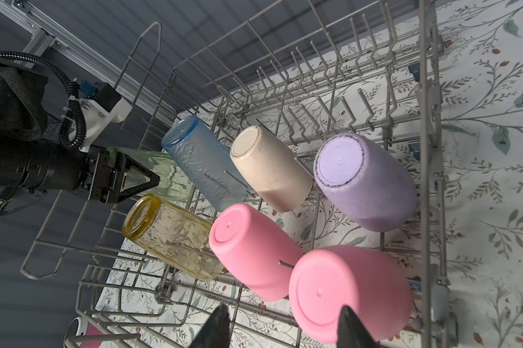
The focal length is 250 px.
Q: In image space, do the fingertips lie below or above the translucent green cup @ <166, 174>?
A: below
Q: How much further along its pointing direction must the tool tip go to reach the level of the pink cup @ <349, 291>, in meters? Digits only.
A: 0.056
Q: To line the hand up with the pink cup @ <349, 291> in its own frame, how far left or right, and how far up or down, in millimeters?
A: 46 right and 54 down
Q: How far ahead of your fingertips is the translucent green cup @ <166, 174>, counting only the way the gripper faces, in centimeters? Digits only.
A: 34.5
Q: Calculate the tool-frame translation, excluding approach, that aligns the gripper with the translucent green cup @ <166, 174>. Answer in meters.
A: 0.203 left and 0.115 down
